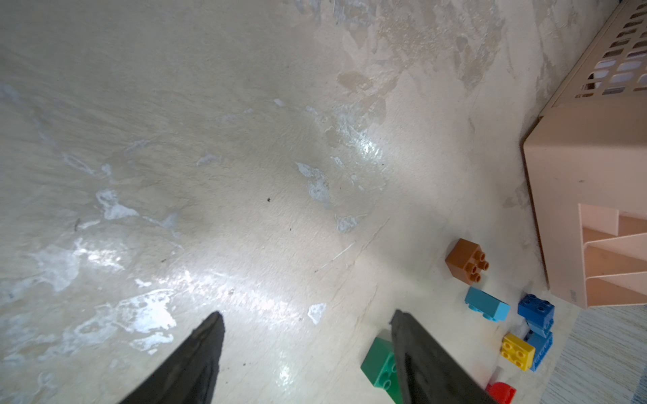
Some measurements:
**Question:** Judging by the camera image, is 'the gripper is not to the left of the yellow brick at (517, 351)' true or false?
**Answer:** false

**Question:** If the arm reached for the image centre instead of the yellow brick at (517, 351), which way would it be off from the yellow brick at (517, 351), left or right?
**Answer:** left

